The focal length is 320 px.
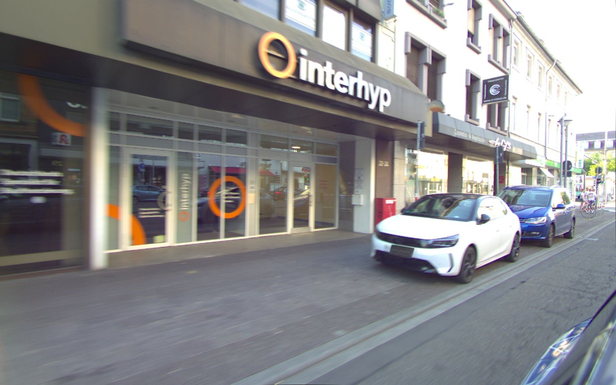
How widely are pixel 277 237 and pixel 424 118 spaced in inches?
204

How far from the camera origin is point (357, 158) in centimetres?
1071

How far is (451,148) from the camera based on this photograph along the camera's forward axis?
13585mm

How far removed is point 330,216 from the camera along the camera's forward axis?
1266 cm

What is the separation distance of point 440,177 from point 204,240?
997cm

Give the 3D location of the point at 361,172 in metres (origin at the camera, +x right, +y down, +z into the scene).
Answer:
(1.92, -0.54, 10.62)

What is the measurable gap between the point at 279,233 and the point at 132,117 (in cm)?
494

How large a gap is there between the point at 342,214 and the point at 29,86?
8845 millimetres

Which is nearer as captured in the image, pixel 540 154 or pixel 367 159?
pixel 367 159

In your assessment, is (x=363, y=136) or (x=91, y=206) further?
(x=363, y=136)

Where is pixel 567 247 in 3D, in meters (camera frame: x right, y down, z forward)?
(7.21, 1.54, 8.71)

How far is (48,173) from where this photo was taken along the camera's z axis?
4937mm

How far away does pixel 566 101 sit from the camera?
27823mm

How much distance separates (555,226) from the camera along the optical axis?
28.9 ft

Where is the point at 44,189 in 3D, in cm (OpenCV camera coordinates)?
(-455, 0, 559)

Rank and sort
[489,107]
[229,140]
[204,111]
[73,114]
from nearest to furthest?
[73,114] → [204,111] → [229,140] → [489,107]

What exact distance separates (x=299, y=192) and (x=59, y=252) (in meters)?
9.78

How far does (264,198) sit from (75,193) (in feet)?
26.3

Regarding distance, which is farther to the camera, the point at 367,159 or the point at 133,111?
the point at 367,159

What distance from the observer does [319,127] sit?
28.8 ft

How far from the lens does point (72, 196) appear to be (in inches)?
222

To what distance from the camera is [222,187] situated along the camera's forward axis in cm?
985

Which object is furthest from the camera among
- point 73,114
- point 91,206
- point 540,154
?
point 540,154
